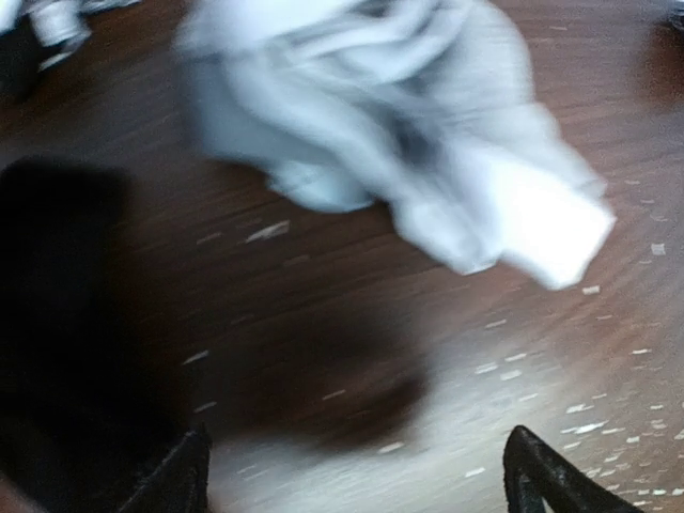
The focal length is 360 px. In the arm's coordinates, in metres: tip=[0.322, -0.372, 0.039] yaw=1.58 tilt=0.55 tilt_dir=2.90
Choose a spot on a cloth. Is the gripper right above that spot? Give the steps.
Cloth: at (412, 90)
Where the gripper would land: (345, 422)
Error right in the image ~ 0.024 m
Error up in the image ~ 0.120 m
Image right, in the arm's axes = (cos(yaw), sin(yaw)) = (cos(1.58), sin(1.58)) = (-0.009, 1.000)
Image up, in the arm's axes = (-sin(yaw), cos(yaw)) = (-1.000, -0.009)
Move = error right * image right + error up * image up = 0.024 * (-0.009, 1.000) + 0.120 * (-1.000, -0.009) = (-0.120, 0.023) m
Target = tip + move = (0.322, -0.372) + (-0.120, 0.023) = (0.202, -0.349) m
Length of the move = sqrt((-0.120)**2 + 0.023**2) = 0.122 m
Lined up (within 0.02 m)? 0.122 >= 0.02, so no
